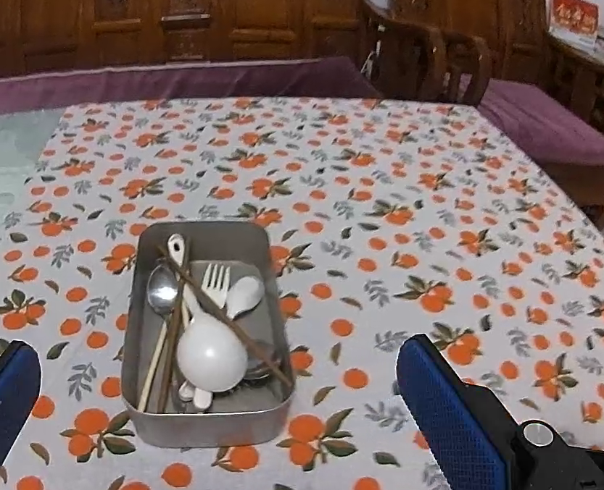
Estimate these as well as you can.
**Question:** depth from camera for point column 239, row 370
(in cm)
**Answer:** 33 cm.

**Question:** What depth does the camera see point column 536, row 339 at in cm?
**Answer:** 42 cm.

**Question:** From the camera's point of view, which is nearer: point column 405, row 94 or point column 188, row 237?
**Answer:** Point column 188, row 237.

**Question:** Of the two, point column 336, row 57 and point column 475, row 55, which one is farther back?
**Answer:** Point column 336, row 57.

**Question:** So how far away from us is point column 56, row 33 in this picture in cm?
**Answer:** 117 cm.

**Question:** I'm wondering how far point column 188, row 237 is from point column 336, row 57. (in cm)
**Answer:** 115 cm.

